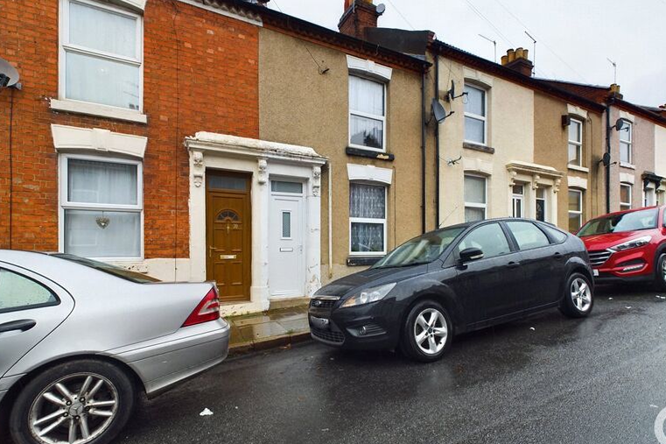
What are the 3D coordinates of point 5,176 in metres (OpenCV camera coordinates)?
(-4.50, -0.62, 5.21)

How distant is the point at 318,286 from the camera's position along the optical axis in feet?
24.0

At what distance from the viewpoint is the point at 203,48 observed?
664 centimetres

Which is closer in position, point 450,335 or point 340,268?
point 450,335

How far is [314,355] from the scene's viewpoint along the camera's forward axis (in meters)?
4.53

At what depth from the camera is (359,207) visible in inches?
323

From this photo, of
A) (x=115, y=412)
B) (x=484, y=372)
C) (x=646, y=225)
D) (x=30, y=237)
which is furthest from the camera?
(x=646, y=225)

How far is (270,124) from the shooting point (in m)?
7.18

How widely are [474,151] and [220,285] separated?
726 centimetres

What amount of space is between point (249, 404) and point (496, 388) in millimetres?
2231

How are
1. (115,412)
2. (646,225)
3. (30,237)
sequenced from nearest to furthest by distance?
1. (115,412)
2. (30,237)
3. (646,225)

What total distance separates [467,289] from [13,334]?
411 centimetres

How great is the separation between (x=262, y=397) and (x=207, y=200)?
4158mm

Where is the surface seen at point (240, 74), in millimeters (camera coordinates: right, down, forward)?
(-1721, -2762, 6941)

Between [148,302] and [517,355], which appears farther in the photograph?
[517,355]

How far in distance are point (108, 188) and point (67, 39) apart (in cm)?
231

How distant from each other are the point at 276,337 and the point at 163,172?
335cm

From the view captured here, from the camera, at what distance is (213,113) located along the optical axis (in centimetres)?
666

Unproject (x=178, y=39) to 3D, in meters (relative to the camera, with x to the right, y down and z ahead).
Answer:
(-2.65, -3.14, 6.45)

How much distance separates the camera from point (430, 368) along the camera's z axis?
150 inches

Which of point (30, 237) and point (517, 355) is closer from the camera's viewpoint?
point (517, 355)

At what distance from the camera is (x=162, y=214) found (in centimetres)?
617

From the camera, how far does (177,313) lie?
301 cm
